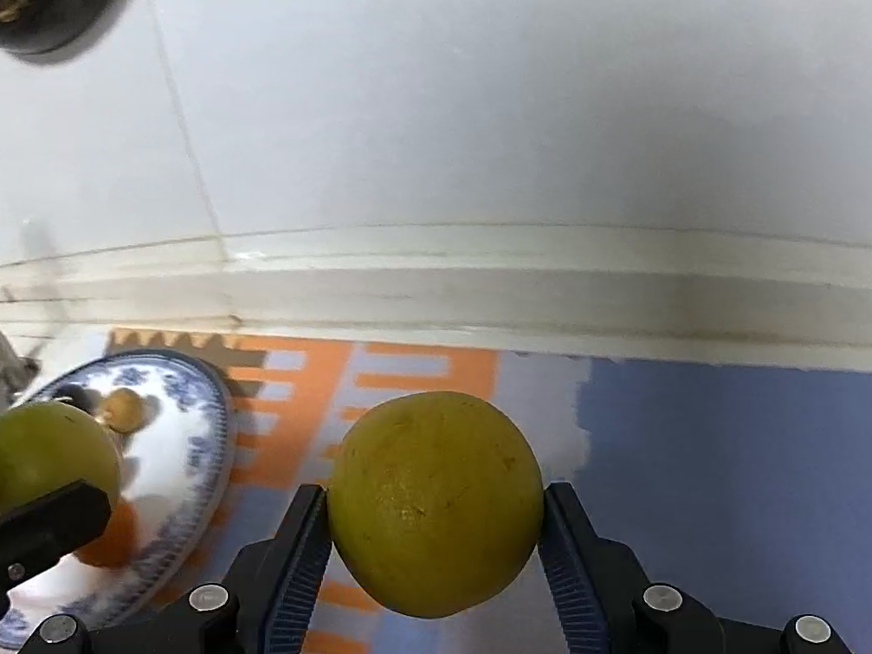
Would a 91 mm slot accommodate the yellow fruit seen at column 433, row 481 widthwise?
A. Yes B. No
A. Yes

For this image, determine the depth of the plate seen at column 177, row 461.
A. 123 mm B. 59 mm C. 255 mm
C. 255 mm

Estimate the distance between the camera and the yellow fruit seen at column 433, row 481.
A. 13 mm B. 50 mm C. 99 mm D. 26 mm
C. 99 mm

